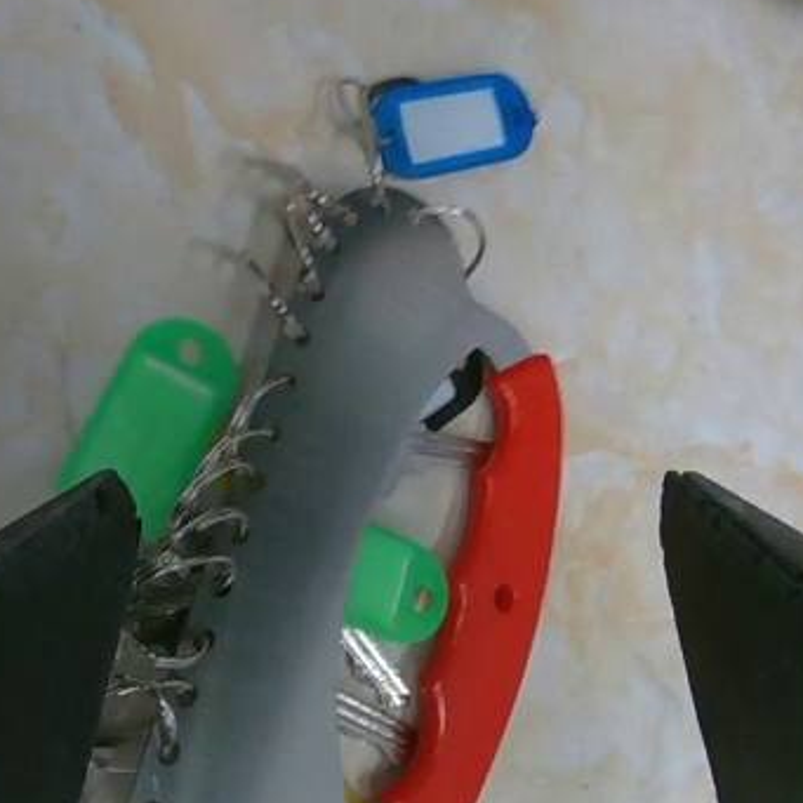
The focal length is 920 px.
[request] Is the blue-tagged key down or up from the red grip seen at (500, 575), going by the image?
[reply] Up.
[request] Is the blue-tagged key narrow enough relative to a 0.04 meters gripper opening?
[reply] Yes.
